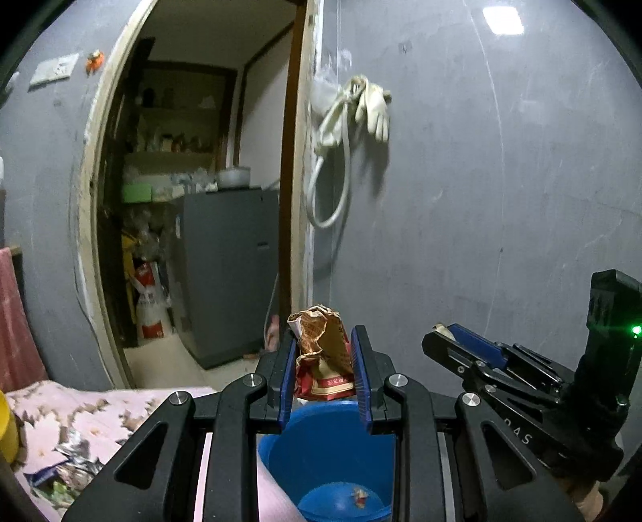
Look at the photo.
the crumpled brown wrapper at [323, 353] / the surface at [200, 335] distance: 111.3 cm
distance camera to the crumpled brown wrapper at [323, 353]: 11.1 cm
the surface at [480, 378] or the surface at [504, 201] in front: the surface at [480, 378]
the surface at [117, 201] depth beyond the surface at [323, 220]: 13.3 cm
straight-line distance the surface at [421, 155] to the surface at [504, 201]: 27.1 cm
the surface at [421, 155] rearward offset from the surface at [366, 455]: 20.1 cm
